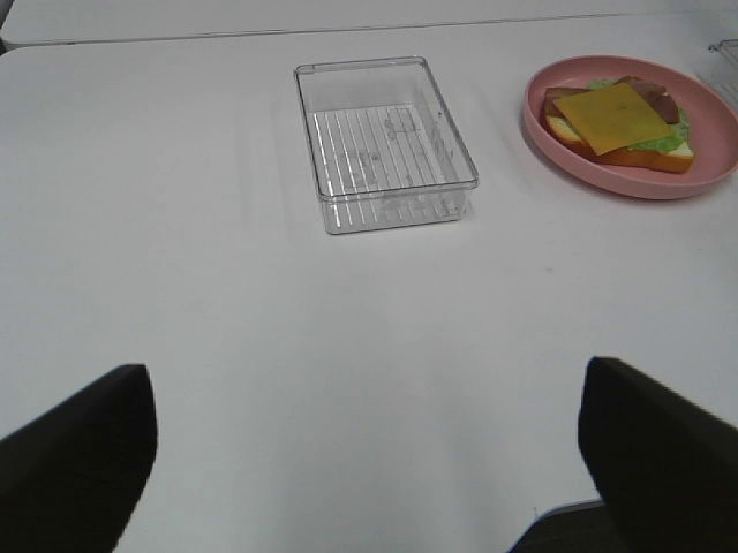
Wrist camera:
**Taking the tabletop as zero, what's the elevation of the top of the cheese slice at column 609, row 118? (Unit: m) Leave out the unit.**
0.032

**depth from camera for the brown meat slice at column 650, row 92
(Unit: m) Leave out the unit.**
0.585

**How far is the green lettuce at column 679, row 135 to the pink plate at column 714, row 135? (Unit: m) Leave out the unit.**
0.059

